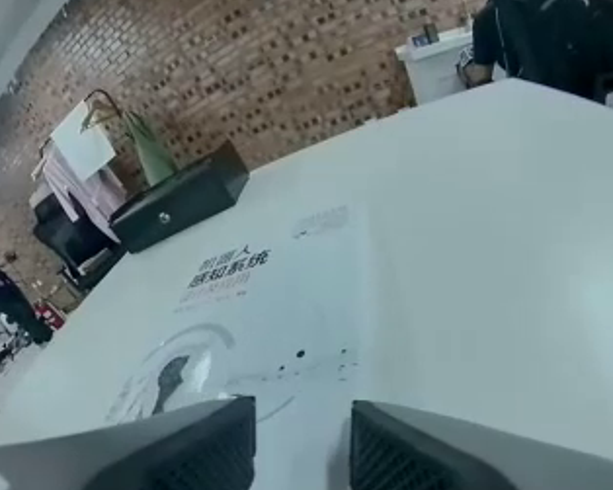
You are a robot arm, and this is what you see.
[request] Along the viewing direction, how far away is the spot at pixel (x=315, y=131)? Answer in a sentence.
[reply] By my estimate, the spot at pixel (x=315, y=131) is 2.04 m from the camera.
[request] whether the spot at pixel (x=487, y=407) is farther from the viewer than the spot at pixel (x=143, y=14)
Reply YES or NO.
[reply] NO.
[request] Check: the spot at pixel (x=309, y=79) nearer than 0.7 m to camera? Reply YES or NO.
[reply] NO.
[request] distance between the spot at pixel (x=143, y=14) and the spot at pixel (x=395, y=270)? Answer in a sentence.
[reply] Between the spot at pixel (x=143, y=14) and the spot at pixel (x=395, y=270), the distance is 2.52 m.
